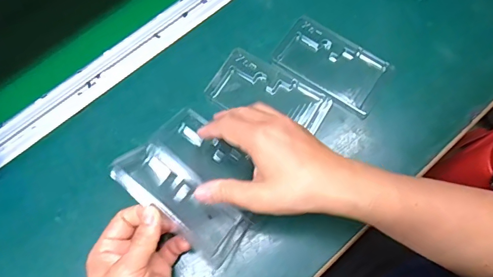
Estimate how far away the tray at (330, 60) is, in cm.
45.8
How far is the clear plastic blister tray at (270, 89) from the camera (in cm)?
44.4
